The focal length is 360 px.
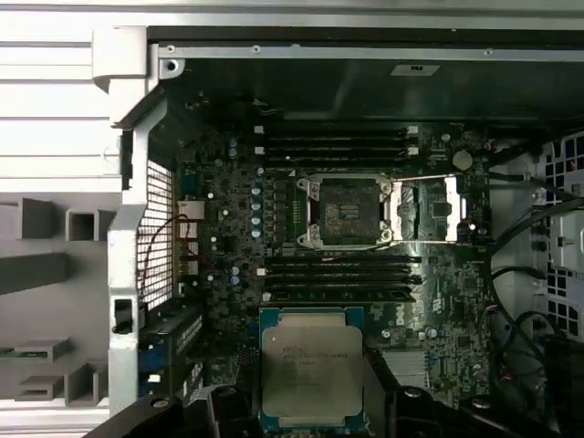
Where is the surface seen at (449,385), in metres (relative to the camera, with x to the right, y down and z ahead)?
(0.160, 0.163, 0.360)

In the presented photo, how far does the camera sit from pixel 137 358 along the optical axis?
20.5 cm

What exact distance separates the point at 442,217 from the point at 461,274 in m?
0.06

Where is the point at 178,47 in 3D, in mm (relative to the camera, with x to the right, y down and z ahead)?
(-65, -102, 210)

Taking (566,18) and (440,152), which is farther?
(566,18)

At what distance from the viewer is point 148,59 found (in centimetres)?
21.0

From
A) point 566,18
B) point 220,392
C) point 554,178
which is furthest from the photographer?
point 566,18

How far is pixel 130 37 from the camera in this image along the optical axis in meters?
0.21

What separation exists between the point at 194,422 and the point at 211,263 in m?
0.26

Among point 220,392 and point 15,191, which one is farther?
point 15,191

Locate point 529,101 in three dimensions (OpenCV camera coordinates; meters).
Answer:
(0.205, -0.103, 0.306)

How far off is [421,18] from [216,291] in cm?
36.2

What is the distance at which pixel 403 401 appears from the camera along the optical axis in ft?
0.35

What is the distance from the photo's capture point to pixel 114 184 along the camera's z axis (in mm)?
375

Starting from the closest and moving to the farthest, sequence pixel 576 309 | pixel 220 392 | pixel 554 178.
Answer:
1. pixel 220 392
2. pixel 576 309
3. pixel 554 178

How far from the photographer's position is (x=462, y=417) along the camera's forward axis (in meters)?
0.11

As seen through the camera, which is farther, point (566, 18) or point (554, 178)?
point (566, 18)

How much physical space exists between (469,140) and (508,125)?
0.05 meters

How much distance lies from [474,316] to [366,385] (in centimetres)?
27.3

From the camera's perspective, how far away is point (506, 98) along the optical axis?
0.30 metres

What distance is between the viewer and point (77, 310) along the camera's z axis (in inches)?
14.38

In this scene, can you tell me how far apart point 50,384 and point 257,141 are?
0.999 ft

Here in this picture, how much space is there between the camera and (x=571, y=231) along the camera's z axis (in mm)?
282
